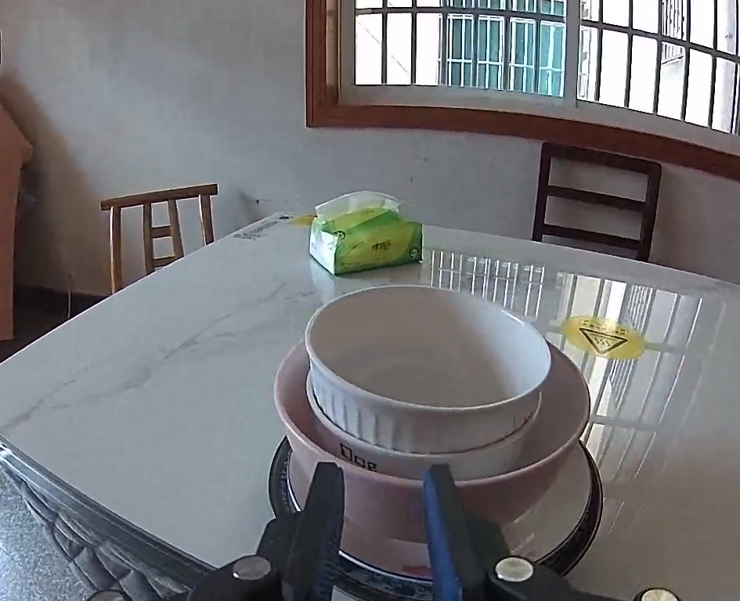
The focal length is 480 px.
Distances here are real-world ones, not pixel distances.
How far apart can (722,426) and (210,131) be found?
63.22 inches

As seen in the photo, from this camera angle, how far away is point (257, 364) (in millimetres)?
426

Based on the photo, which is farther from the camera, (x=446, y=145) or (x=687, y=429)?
(x=446, y=145)

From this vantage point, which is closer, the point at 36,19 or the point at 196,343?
the point at 196,343

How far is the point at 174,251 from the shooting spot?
1.49m

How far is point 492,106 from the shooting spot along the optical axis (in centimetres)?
128.8

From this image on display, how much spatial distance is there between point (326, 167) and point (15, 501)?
54.86 inches

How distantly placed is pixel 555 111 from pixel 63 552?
4.791 ft

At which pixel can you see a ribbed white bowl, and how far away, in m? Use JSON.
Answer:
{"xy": [429, 372], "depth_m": 0.243}

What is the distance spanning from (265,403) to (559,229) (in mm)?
1091

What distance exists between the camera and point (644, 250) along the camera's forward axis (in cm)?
116.6

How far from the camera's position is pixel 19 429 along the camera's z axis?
32.5 centimetres

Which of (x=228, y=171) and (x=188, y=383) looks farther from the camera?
(x=228, y=171)

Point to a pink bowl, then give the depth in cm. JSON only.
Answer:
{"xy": [554, 434], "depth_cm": 19.4}

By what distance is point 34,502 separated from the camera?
14.50 inches

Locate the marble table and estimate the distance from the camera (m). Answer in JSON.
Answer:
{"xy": [139, 372], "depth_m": 0.412}

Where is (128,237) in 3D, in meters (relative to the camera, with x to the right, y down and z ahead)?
(-0.933, -0.261, 1.688)

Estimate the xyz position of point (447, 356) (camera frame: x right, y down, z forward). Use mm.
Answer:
(40, 29, 247)

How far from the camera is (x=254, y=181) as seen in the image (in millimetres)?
1525

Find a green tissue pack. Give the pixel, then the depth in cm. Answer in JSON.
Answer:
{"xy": [366, 242], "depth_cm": 61.6}

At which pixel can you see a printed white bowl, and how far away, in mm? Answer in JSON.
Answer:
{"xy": [390, 462], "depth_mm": 179}

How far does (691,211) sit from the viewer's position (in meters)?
1.11
